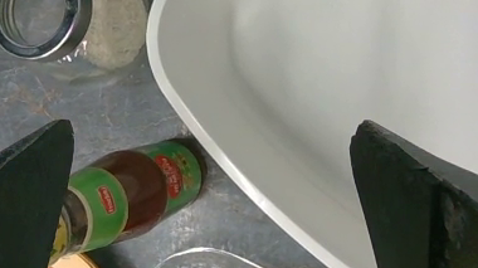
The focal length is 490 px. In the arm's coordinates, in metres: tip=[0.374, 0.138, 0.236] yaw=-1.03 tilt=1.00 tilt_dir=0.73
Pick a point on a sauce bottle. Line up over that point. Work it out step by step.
Sauce bottle: at (120, 195)
Spot straight below the gripper: (297, 125)
Offset right in the image ≈ -0.078 m
Offset up in the image ≈ -0.035 m
Image right, in the arm's axes = (cos(yaw), sin(yaw)) = (cos(-1.03), sin(-1.03)) = (0.515, -0.857)
Image up, in the arm's axes = (-sin(yaw), cos(yaw)) = (0.857, 0.515)
Move = offset right × image right + offset up × image up = -0.078 × (0.515, -0.857) + (-0.035) × (0.857, 0.515) = (-0.070, 0.049) m
Goal = tip + move = (0.374, 0.138) + (-0.070, 0.049) = (0.304, 0.187) m
Distance to move = √((-0.070)² + 0.049²) = 0.085 m
Lined up already (within 0.02 m)? 0.085 ≥ 0.02, so no
